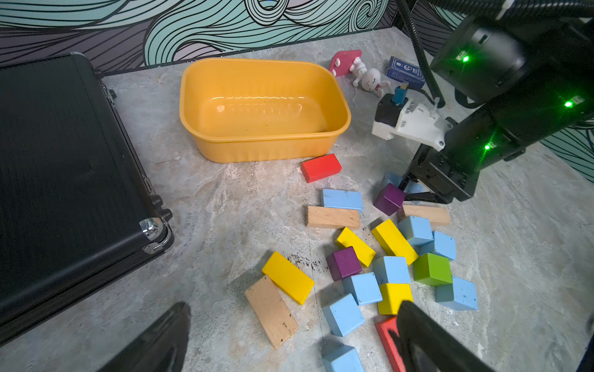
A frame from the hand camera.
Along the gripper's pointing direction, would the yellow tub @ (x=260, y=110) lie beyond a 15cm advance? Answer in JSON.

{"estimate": true}

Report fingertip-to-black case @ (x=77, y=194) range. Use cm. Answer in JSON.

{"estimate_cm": 24.1}

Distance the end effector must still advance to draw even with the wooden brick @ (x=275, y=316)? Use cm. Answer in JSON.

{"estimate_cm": 7.2}

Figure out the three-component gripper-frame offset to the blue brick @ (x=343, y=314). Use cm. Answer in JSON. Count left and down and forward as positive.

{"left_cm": -5.4, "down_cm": 12.3, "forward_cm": 8.0}

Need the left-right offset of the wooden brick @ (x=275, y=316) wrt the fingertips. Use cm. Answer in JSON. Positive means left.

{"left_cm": 1.8}

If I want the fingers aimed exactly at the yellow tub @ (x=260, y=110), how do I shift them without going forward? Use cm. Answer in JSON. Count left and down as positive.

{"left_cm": 5.9, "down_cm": -3.6}

